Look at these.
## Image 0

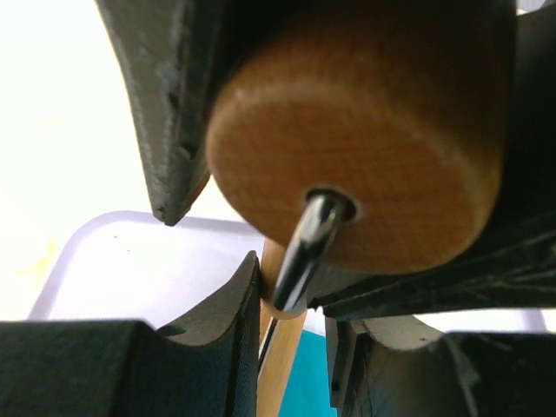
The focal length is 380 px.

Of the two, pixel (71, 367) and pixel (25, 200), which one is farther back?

Pixel (25, 200).

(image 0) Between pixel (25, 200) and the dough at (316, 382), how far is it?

About 241mm.

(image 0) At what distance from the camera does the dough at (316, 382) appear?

About 208mm.

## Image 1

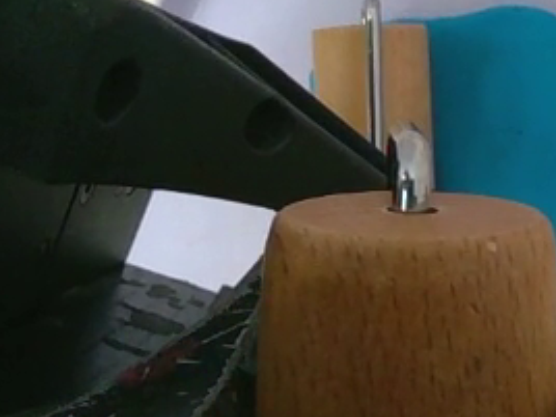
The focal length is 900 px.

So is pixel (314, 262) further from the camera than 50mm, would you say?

Yep.

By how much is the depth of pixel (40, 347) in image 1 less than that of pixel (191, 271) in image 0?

106mm.

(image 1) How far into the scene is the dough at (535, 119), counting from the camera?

About 234mm.

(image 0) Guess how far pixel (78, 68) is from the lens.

About 370mm.

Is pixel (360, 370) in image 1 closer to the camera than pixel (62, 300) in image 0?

Yep.

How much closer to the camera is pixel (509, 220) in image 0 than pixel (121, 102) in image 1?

65mm.

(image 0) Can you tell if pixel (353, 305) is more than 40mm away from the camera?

Yep.

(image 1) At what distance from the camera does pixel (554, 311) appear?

About 88mm.

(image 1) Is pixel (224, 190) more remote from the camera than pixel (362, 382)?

Yep.

